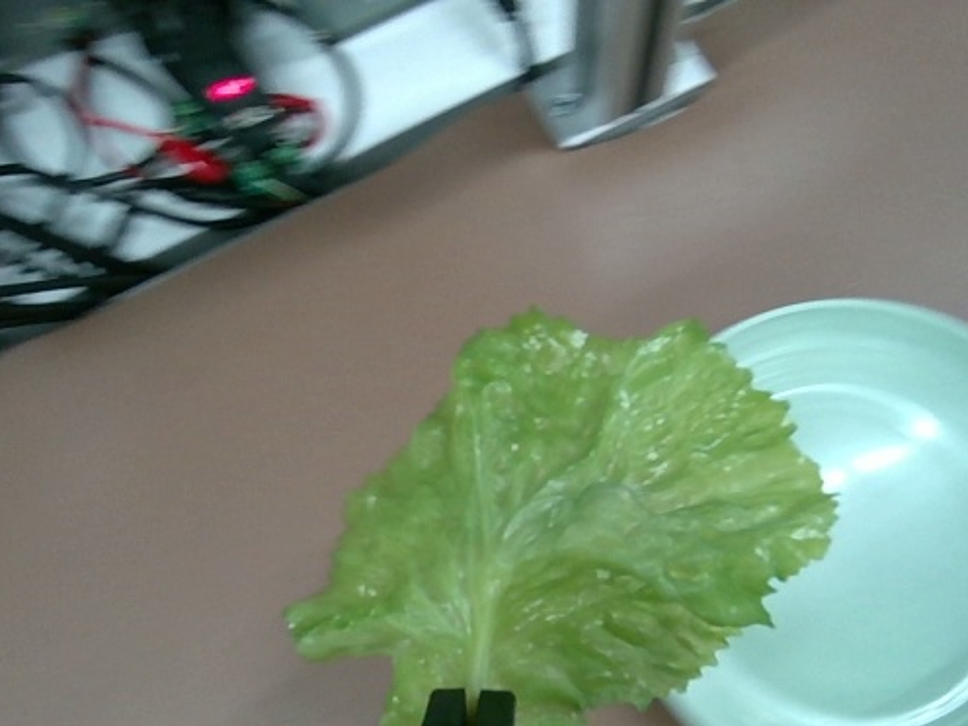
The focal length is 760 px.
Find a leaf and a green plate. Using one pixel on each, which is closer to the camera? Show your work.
Leaf: pixel (570, 520), depth ≈ 16.5 cm
Green plate: pixel (953, 564), depth ≈ 30.8 cm
Comparison: 16.5 < 30.8
Closer to the camera: leaf
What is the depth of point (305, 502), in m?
0.327
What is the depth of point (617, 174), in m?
0.357
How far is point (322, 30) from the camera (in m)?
0.382
